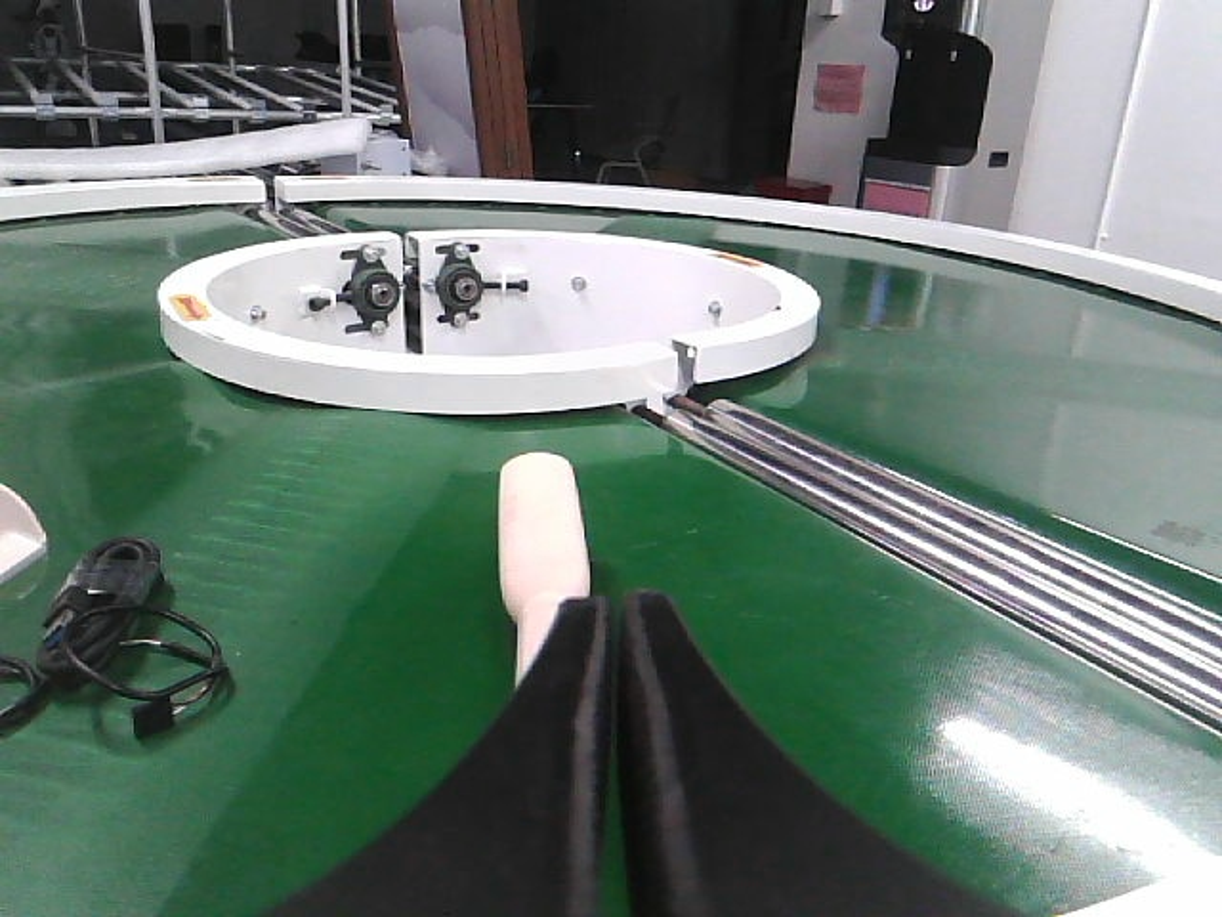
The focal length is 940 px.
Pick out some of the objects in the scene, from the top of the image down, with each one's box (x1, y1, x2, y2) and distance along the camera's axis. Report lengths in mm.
1. white plastic object: [0, 118, 370, 181], 1994 mm
2. white plastic object: [158, 229, 819, 415], 1231 mm
3. black metal valve: [433, 243, 529, 327], 1187 mm
4. black metal valve: [336, 245, 403, 334], 1113 mm
5. metal rod: [663, 401, 1222, 732], 463 mm
6. white plastic object: [498, 453, 590, 682], 390 mm
7. white plastic object: [0, 485, 46, 583], 500 mm
8. black cable bundle: [0, 537, 229, 737], 409 mm

